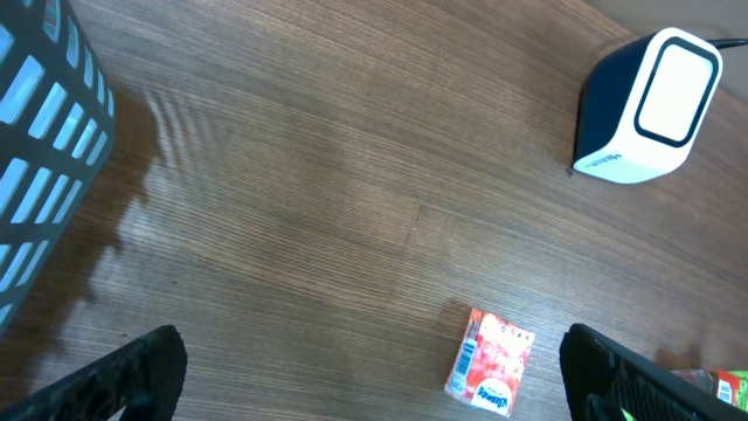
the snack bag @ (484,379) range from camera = 305mm
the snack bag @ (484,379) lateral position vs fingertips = 88mm right
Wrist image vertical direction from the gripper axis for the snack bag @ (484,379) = down
